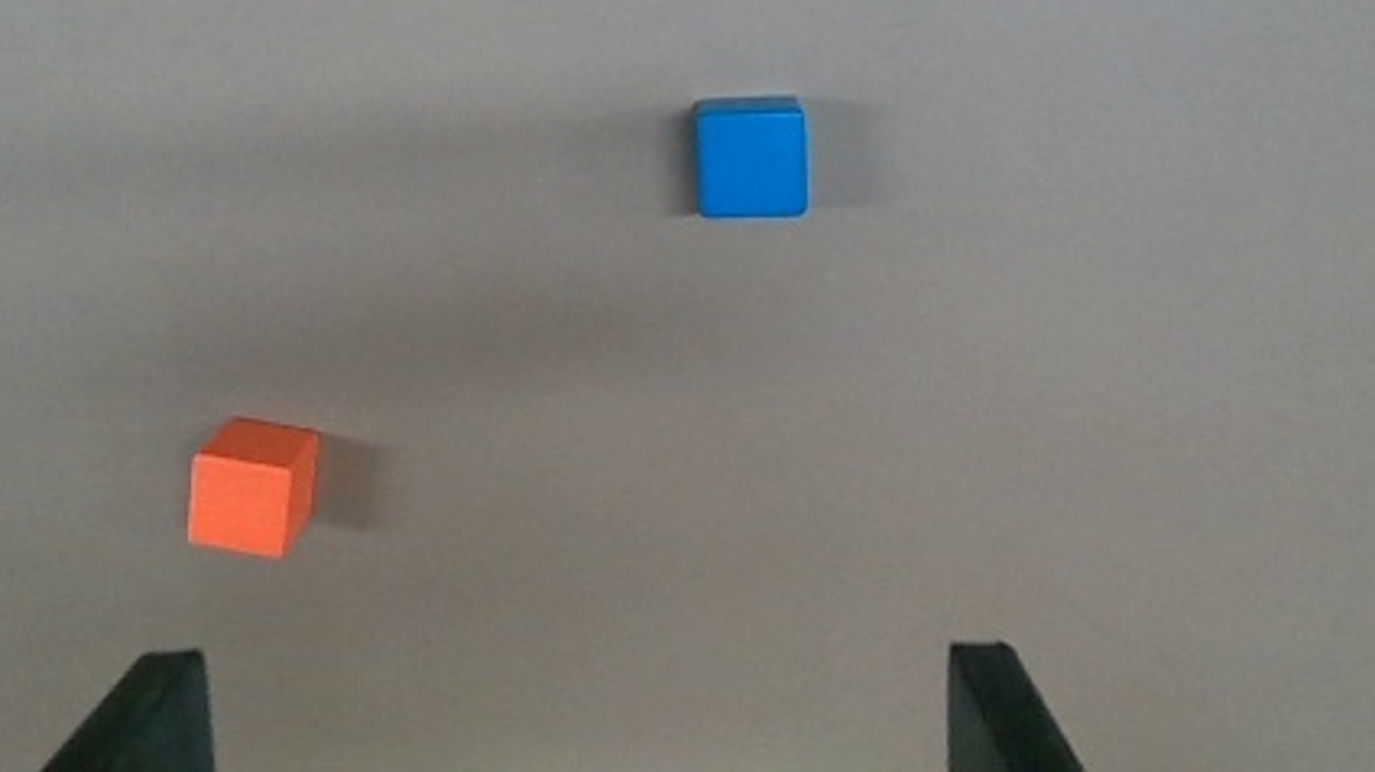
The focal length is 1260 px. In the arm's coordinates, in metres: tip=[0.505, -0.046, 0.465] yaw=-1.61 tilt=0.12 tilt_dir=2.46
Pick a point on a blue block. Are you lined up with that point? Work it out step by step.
Blue block: at (750, 157)
Spot straight below the gripper: (697, 141)
Gap right in the image ≈ 0.024 m
Gap up in the image ≈ -0.007 m
Image right, in the arm's axes = (cos(yaw), sin(yaw)) = (cos(-1.61), sin(-1.61)) = (-0.039, -0.999)
Image up, in the arm's axes = (-sin(yaw), cos(yaw)) = (0.999, -0.039)
Move = gap right × image right + gap up × image up = 0.024 × (-0.039, -0.999) + (-0.007) × (0.999, -0.039) = (-0.008, -0.024) m
Target = tip + move = (0.505, -0.046) + (-0.008, -0.024) = (0.497, -0.070) m
Length of the move = √((-0.008)² + (-0.024)²) = 0.025 m
Lined up (within 0.02 m)? 0.025 ≥ 0.02, so no
